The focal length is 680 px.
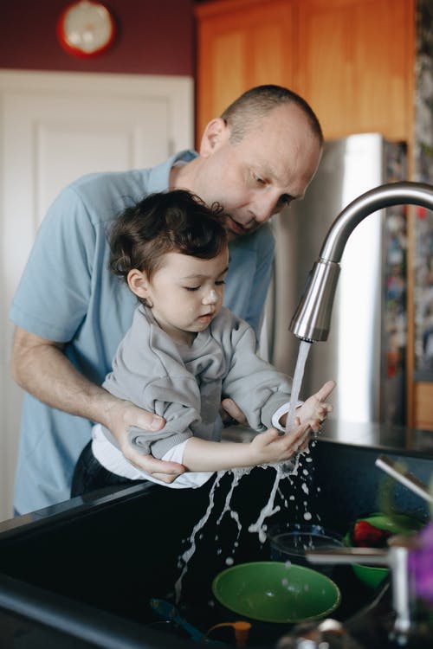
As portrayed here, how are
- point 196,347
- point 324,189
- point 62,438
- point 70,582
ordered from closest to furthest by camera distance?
1. point 70,582
2. point 196,347
3. point 62,438
4. point 324,189

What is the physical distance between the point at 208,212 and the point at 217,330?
20 centimetres

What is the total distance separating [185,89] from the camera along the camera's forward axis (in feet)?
11.0

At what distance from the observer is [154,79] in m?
3.39

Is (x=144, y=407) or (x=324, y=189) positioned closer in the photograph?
(x=144, y=407)

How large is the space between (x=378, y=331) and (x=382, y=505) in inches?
65.2

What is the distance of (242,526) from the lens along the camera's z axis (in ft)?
3.76

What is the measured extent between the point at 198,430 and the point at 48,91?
9.07 feet

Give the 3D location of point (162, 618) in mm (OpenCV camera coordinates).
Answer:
(-72, 392, 906)

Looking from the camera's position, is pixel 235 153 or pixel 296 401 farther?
pixel 235 153

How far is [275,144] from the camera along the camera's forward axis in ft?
3.86

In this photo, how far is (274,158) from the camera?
1.18 meters

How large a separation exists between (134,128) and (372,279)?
1.47 m

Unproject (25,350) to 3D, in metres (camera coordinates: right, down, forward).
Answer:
(-0.35, 0.05, 1.24)

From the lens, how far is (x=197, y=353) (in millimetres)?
1104

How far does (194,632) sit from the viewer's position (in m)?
0.87

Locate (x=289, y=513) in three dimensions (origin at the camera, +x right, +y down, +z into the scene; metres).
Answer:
(0.13, 0.33, 1.18)

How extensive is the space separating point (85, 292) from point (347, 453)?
22.0 inches

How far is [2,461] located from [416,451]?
2.61 m

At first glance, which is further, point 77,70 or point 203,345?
point 77,70

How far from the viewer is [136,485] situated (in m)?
1.03

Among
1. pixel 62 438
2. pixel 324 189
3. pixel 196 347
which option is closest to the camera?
pixel 196 347

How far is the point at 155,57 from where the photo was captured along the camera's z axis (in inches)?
134
